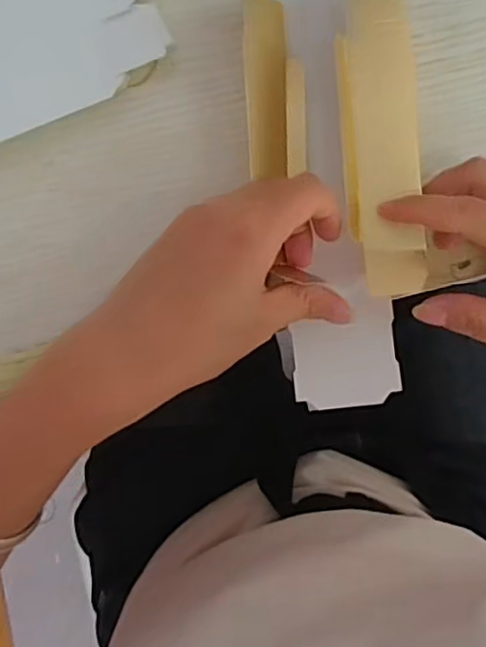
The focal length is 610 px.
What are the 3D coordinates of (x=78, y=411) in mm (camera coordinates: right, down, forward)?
(-62, 31, 243)

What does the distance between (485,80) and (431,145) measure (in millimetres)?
48

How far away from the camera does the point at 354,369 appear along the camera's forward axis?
0.995 ft

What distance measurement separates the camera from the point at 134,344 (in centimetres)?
23.6

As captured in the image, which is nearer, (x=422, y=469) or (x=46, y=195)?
(x=46, y=195)

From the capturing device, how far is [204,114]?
11.93 inches

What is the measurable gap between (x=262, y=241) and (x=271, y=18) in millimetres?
126

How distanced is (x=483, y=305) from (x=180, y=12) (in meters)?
0.211

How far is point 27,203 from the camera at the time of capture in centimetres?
30.7

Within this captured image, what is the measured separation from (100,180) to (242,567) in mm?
206

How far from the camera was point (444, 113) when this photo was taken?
0.302 metres

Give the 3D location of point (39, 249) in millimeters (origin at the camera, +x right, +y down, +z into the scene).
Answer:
(-101, -40, 308)

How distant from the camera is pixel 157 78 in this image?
303 millimetres

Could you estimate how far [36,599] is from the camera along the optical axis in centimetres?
104.8

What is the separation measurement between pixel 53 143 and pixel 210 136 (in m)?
0.079

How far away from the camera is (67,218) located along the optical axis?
307 mm

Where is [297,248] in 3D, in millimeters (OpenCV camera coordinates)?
(27, -39, 294)

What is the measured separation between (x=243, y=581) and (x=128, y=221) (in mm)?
183

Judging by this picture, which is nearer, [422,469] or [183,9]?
[183,9]

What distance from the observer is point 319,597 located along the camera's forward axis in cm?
29.6
